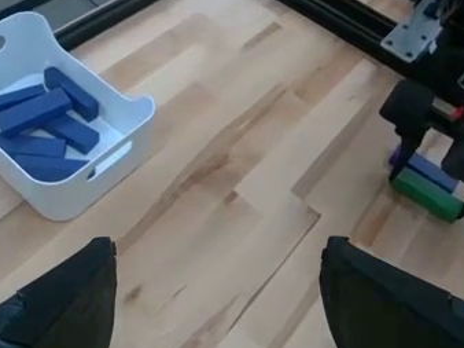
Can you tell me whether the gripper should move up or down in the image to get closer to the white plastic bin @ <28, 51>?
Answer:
up
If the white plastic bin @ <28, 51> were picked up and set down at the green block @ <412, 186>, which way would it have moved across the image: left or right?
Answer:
right
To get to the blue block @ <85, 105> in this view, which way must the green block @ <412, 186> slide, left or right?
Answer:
left
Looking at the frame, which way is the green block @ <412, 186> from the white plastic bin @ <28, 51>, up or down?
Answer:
down
